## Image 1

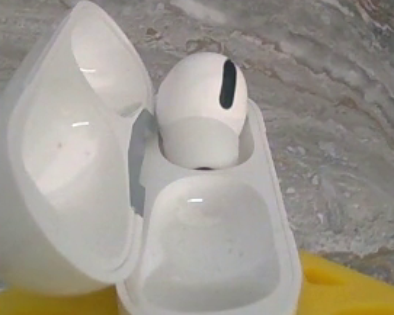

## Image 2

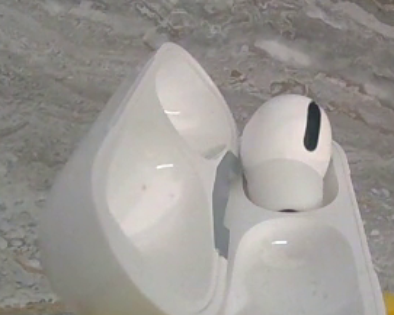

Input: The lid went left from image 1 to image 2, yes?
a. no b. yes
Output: a
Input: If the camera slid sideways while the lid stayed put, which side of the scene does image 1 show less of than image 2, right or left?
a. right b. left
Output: b
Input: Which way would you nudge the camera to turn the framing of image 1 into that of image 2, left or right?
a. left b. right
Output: a
